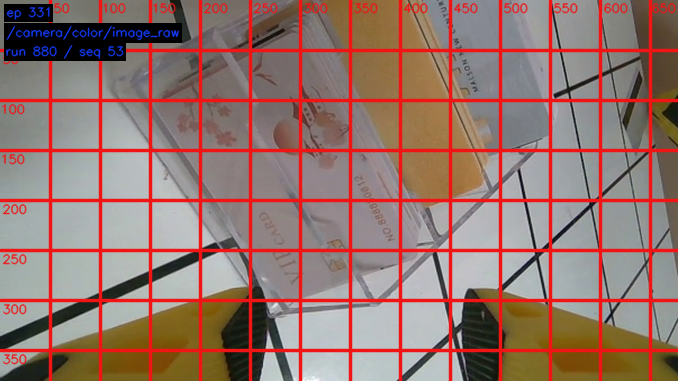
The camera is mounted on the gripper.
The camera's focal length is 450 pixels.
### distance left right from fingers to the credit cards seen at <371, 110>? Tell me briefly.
Best guess: 0.3 centimetres right.

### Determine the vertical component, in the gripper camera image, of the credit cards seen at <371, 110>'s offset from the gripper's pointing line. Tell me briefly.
The credit cards seen at <371, 110> is 1.5 centimetres up.

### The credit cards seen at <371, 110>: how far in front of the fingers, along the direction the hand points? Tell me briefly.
7.4 centimetres along the approach axis.

